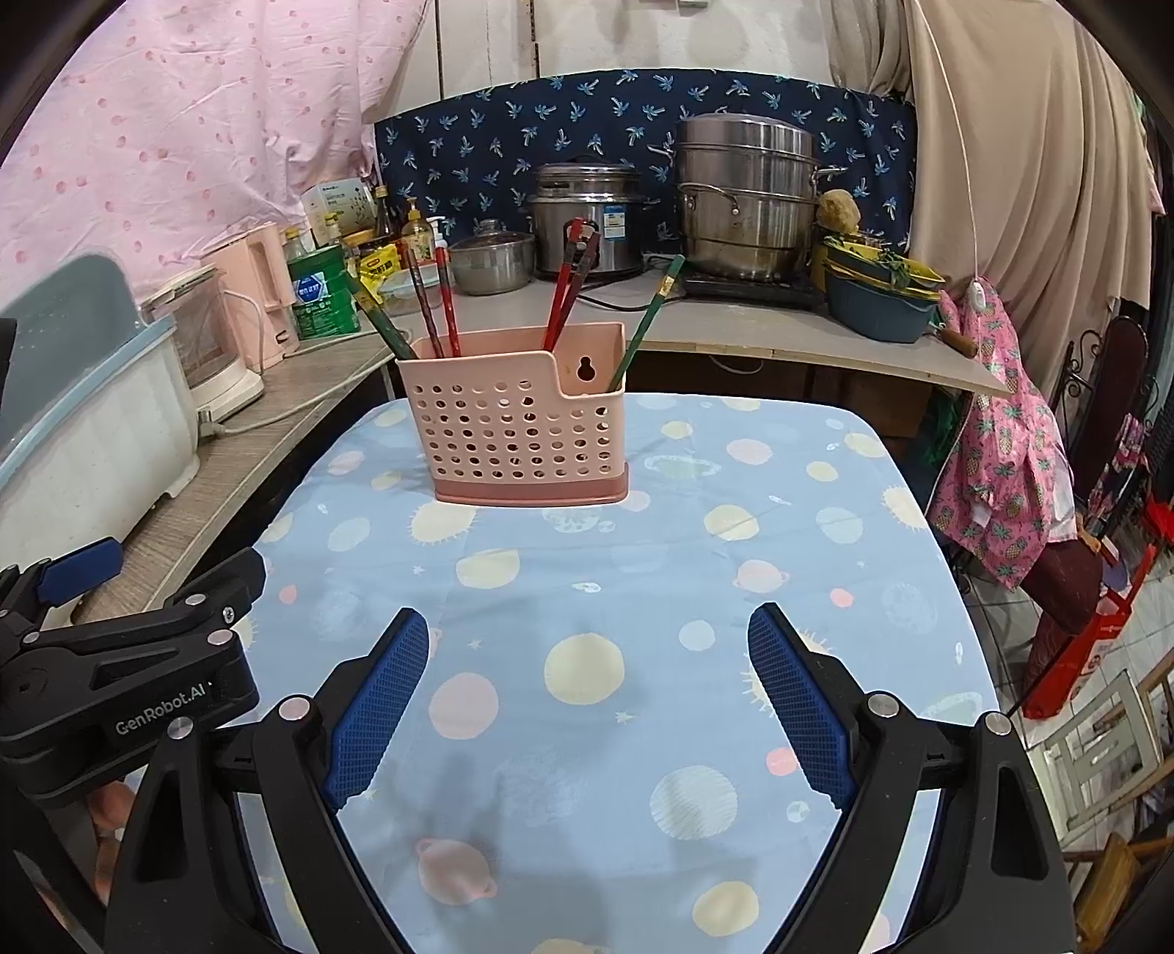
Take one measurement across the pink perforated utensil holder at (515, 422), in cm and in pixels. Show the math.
Real size: about 16.1 cm
Edges: (510, 328), (520, 505)
Size in pixels = sqrt((520 - 510)^2 + (505 - 328)^2) = 177 px
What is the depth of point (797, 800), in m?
0.200
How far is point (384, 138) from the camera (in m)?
0.897
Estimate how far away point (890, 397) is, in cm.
72.0
